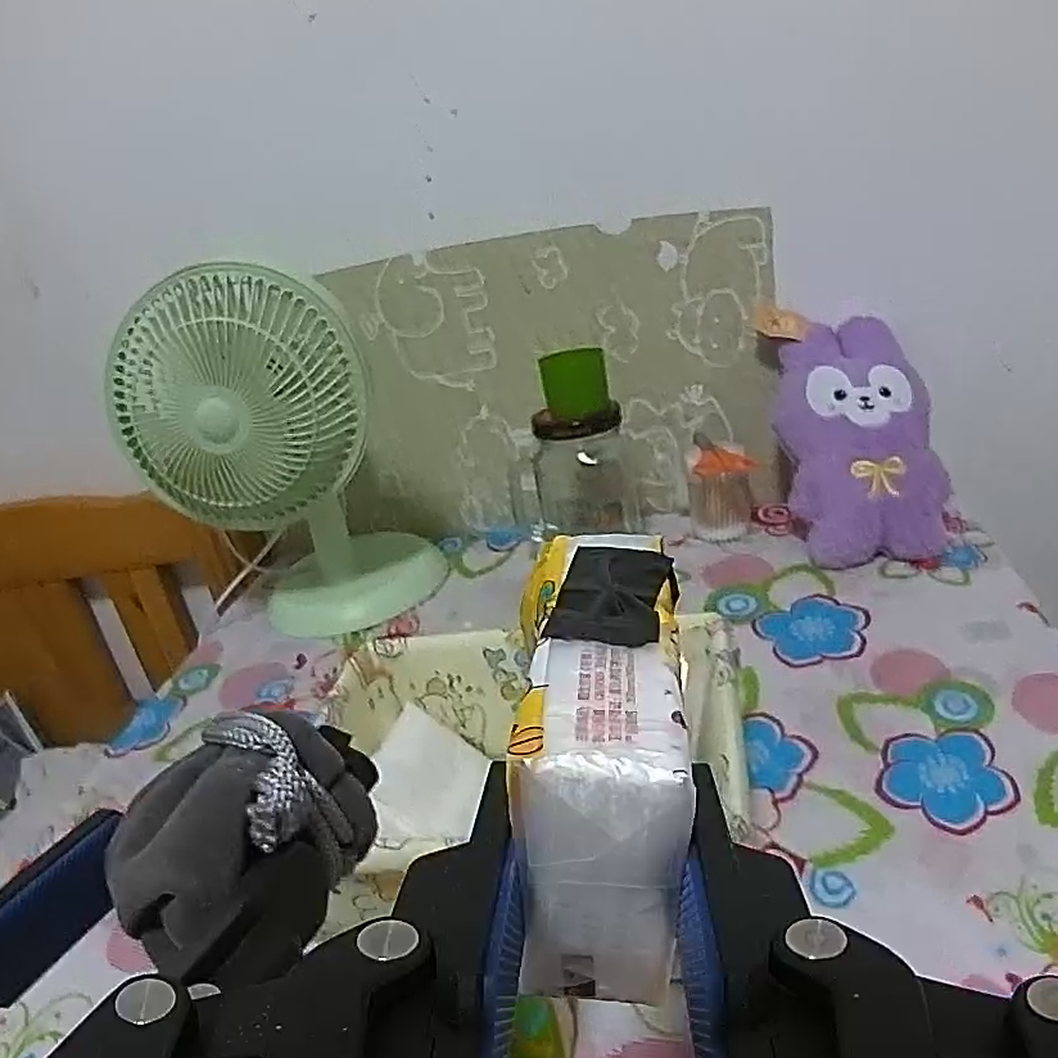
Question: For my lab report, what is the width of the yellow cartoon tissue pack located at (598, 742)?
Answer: 2.2 centimetres.

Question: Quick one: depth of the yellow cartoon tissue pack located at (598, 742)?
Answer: 9.5 centimetres.

